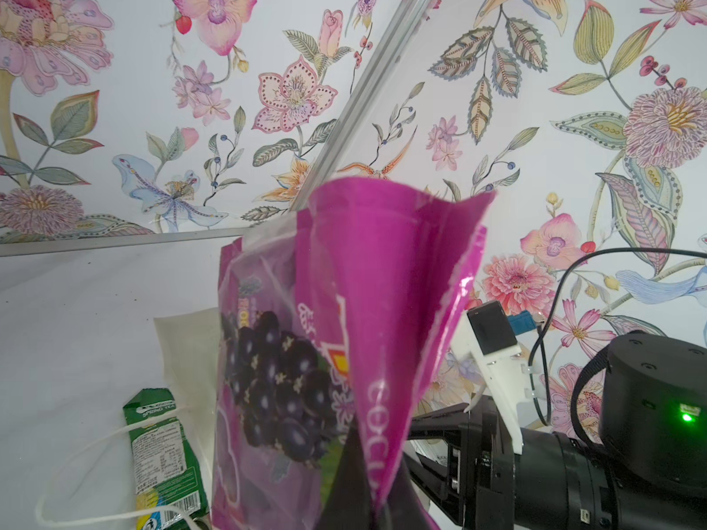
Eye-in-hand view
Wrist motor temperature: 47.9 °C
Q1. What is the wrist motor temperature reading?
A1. 47.9 °C

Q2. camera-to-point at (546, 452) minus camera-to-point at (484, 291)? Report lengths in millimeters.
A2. -361 mm.

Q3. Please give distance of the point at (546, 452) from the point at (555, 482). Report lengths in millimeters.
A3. 15 mm.

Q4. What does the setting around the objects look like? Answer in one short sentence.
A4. It is a white surface bordered by panels with a colourful floral pattern.

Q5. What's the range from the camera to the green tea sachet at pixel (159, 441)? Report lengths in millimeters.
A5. 379 mm.

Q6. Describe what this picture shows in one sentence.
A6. A pink and clear bag printed with dark grapes stands in front of black robot hardware, with a small green packet on a white surface and flower-patterned panels behind.

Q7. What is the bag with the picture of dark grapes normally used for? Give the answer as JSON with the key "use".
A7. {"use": "holding packaged food"}

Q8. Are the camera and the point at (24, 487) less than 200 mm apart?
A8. No.

